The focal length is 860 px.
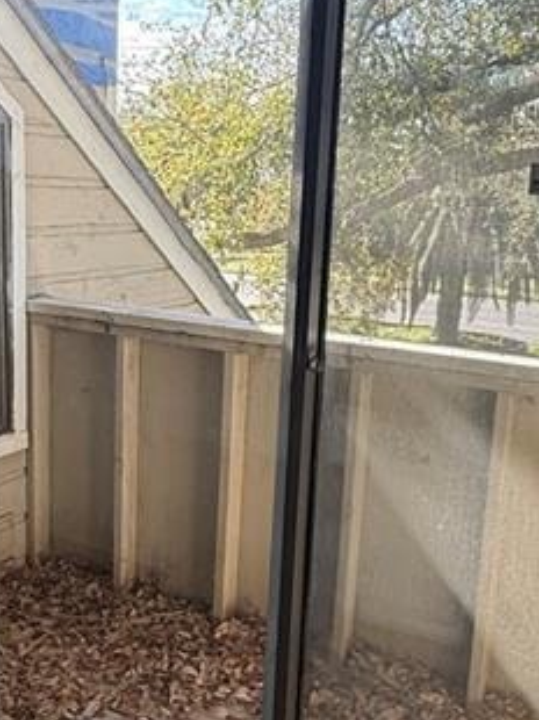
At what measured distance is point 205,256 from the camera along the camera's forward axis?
6.58 feet

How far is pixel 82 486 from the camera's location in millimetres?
2618

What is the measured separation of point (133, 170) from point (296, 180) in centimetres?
72

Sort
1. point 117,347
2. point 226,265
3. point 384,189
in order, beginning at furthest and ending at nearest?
point 117,347
point 226,265
point 384,189

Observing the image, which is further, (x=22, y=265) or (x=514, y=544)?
(x=22, y=265)

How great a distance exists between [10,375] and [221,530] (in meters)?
0.75

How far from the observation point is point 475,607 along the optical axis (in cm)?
148

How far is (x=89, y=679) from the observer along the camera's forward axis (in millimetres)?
2419

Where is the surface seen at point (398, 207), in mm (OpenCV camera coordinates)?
(201, -244, 1399)

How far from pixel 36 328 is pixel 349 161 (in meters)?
1.28

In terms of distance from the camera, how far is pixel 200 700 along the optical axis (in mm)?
2373

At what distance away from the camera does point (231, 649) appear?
2523 millimetres

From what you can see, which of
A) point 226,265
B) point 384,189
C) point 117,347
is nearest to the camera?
point 384,189

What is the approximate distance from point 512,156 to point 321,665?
95 centimetres

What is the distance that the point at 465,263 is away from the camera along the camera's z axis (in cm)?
137

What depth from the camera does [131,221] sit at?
2149 mm

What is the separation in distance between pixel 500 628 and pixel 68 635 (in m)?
1.49

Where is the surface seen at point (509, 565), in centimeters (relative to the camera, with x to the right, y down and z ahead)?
(39, 33, 145)

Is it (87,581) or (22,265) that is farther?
(87,581)

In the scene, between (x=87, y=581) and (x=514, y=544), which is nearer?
(x=514, y=544)

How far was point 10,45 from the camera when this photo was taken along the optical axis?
1839mm

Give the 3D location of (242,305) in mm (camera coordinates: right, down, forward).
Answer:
(-68, -128, 2008)

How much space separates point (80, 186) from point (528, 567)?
135cm
